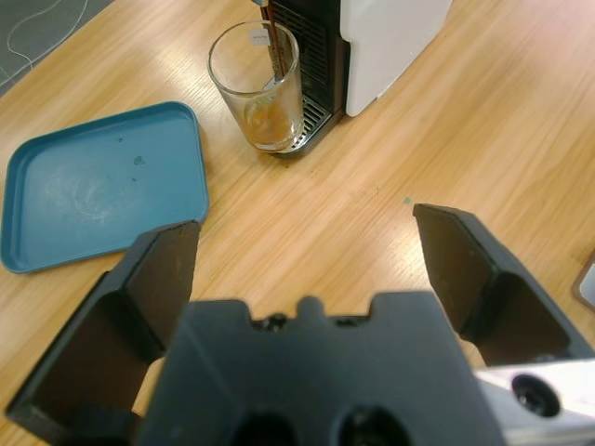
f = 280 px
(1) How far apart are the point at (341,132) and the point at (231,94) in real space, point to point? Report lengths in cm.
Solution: 14.7 centimeters.
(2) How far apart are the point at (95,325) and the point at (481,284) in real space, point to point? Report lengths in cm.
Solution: 10.0 centimeters.
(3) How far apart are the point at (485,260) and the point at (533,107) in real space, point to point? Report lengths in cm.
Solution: 34.6 centimeters.
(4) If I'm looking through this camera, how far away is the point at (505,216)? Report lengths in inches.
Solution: 10.8 inches.
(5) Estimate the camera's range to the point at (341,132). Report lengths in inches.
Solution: 12.4 inches.
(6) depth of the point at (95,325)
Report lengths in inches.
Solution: 2.6 inches.
